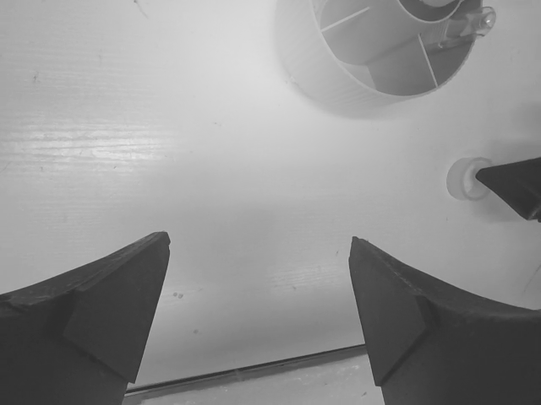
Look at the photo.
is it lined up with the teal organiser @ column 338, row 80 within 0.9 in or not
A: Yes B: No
B: No
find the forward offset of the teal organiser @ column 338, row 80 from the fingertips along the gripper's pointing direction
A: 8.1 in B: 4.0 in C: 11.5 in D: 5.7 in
D: 5.7 in
